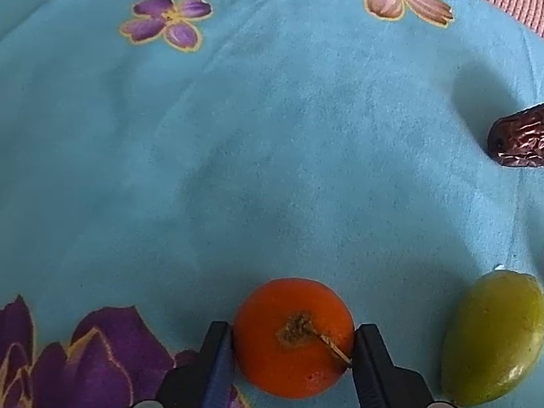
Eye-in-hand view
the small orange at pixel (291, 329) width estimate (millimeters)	33
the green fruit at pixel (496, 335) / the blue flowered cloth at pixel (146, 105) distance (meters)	0.152
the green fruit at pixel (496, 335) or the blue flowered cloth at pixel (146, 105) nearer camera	green fruit
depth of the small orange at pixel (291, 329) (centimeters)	10.5
